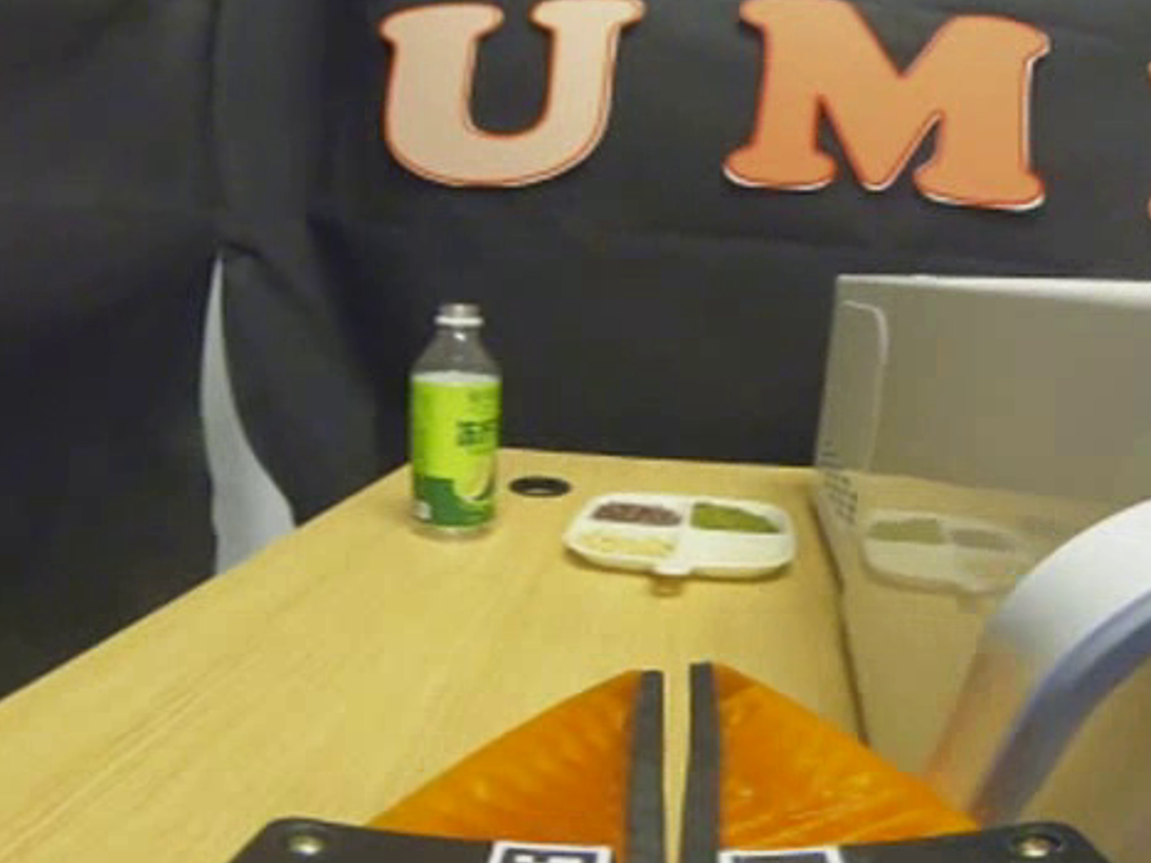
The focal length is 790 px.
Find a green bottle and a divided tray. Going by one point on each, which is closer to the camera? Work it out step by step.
Green bottle: pixel (454, 425), depth ≈ 52.7 cm
Divided tray: pixel (681, 533), depth ≈ 59.5 cm
Depths: 52.7 < 59.5
Closer: green bottle
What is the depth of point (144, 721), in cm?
26.6
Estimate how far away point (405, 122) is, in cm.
90.0
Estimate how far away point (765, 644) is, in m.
0.432
